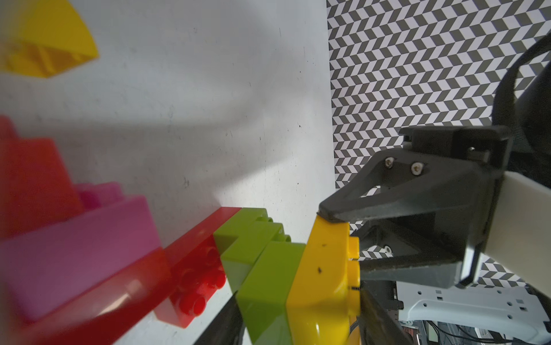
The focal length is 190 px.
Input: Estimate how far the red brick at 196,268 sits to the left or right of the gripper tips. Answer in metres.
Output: Left by 0.051 metres.
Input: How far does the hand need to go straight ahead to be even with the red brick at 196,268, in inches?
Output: 0.4 inches.
